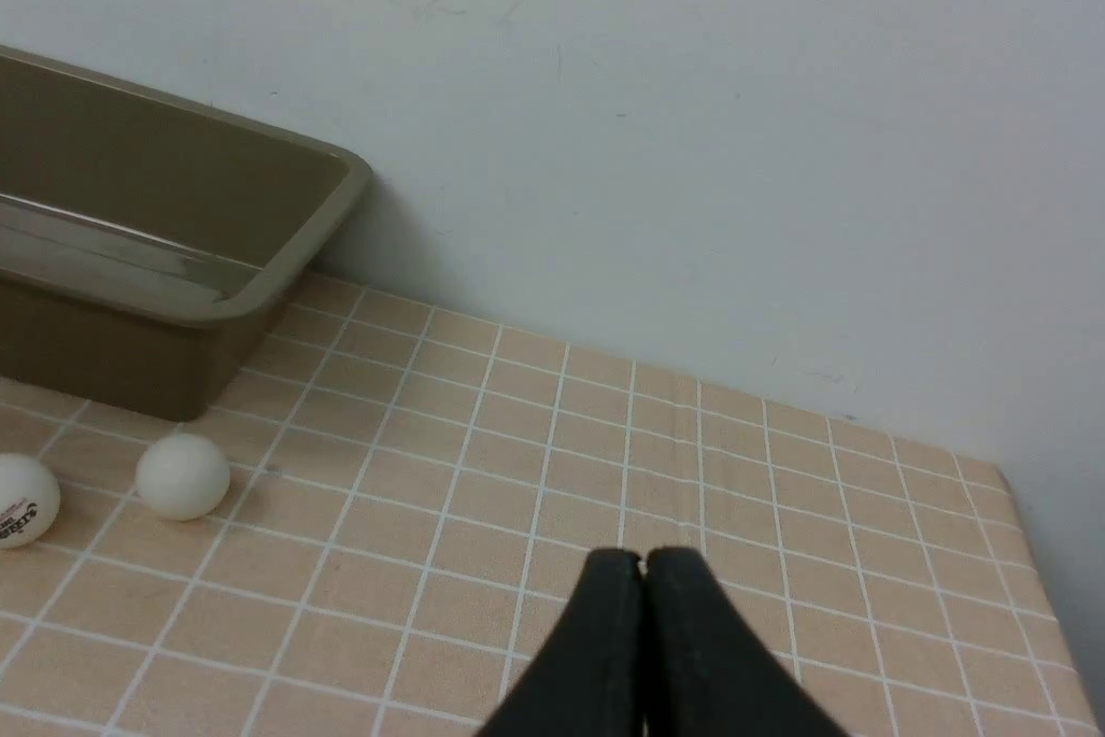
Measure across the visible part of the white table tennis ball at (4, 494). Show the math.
Physical span ≈ 3.9 cm
Endpoints: (4, 454), (4, 548)
Apparent span = 548 − 454 = 94 px
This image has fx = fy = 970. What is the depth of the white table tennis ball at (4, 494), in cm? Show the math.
Distance = focal length × physical span / apparent span = 970 × 3.9 / 94 = 40.2 cm
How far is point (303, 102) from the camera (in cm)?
61.3
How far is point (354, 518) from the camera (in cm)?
49.2
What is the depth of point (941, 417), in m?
0.689
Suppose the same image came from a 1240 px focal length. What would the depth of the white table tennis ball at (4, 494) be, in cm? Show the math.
Distance = focal length × physical span / apparent span = 1240 × 3.9 / 94 = 51.4 cm
